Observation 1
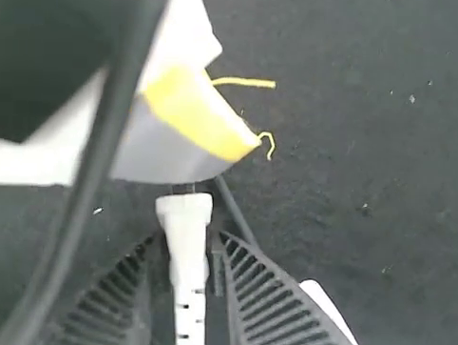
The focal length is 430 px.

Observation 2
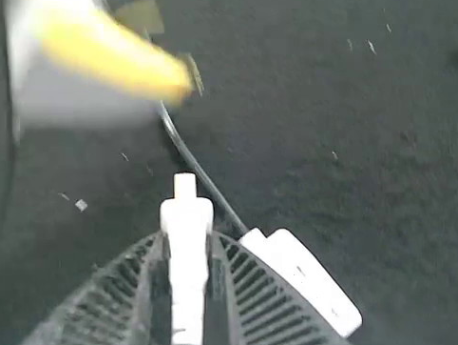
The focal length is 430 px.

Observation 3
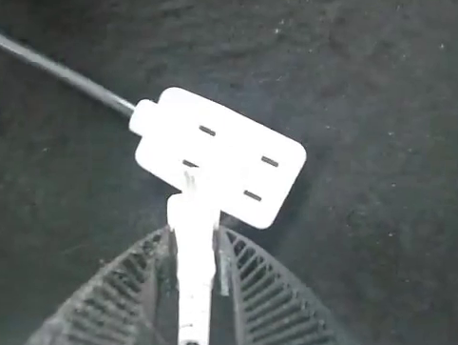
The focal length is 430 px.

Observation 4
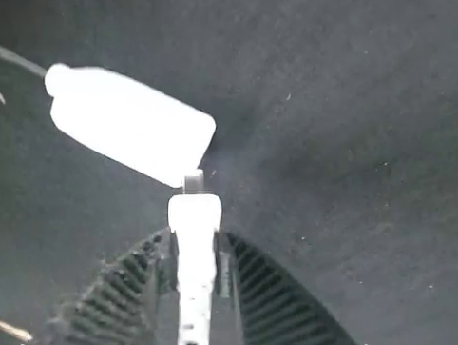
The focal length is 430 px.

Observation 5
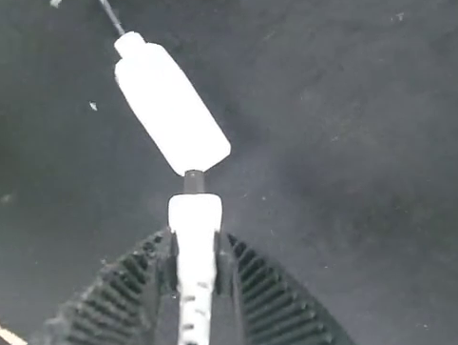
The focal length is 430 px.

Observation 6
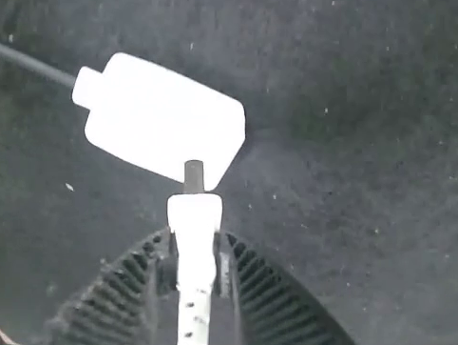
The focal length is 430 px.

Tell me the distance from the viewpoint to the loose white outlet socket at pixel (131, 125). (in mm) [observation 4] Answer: 141
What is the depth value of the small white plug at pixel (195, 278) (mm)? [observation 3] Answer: 117
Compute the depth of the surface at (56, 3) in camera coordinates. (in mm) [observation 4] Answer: 143
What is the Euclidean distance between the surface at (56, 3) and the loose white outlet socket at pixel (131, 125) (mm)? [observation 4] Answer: 47
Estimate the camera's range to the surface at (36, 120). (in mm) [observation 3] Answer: 152
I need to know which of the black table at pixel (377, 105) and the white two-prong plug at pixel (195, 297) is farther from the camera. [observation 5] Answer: black table
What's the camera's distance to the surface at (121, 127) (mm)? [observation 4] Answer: 141
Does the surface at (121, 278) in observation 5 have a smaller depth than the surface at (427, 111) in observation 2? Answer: yes
